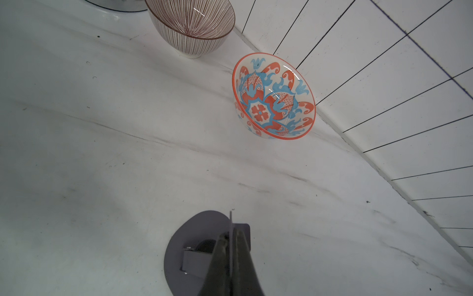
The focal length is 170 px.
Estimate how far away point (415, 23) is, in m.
0.205
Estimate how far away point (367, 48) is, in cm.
24.4
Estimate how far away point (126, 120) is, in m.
0.193
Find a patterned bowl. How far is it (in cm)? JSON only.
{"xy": [194, 25], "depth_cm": 25.9}
